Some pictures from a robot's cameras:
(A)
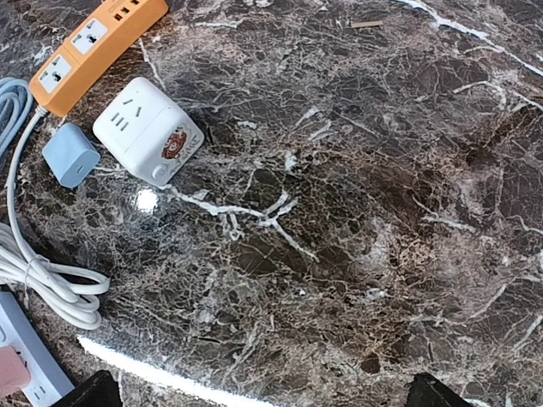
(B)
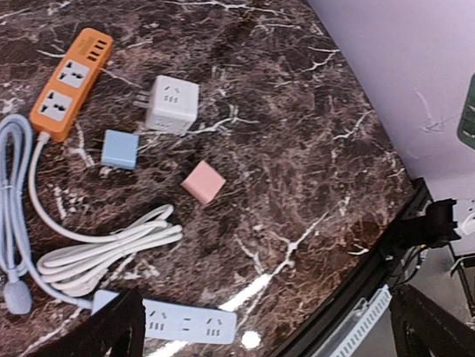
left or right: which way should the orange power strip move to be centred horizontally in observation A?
Right
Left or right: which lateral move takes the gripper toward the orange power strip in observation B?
Left
